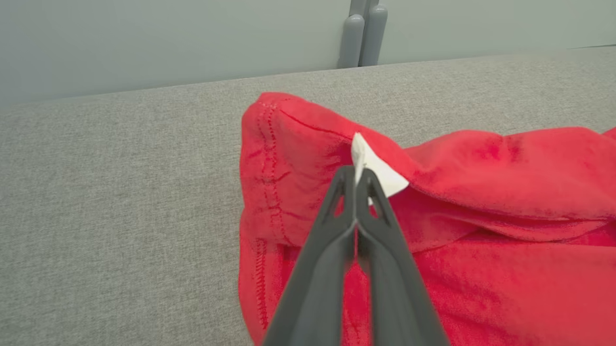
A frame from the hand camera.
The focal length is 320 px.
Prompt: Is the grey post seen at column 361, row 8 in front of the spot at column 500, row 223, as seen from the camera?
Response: Nope

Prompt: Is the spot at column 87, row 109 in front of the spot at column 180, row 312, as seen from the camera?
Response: Nope

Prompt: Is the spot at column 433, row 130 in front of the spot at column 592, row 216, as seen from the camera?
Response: Nope

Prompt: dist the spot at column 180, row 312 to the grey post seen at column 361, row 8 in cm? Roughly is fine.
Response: 51 centimeters

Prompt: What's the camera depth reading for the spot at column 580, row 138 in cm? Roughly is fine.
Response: 19 centimeters

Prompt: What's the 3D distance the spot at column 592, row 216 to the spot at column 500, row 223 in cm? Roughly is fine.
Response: 6 centimeters

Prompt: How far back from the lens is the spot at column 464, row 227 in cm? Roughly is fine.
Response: 17 centimeters

